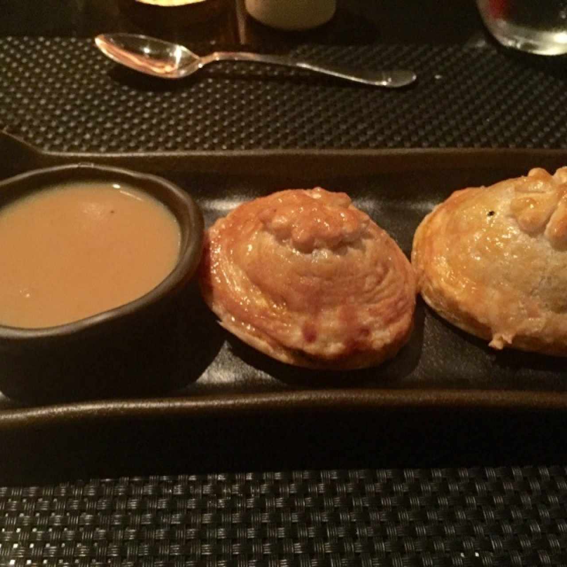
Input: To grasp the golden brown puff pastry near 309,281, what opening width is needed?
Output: Approximately 7.9 cm
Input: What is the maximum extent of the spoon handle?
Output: Approximately 10.3 cm
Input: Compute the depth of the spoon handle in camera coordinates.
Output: Approximately 44.4 cm
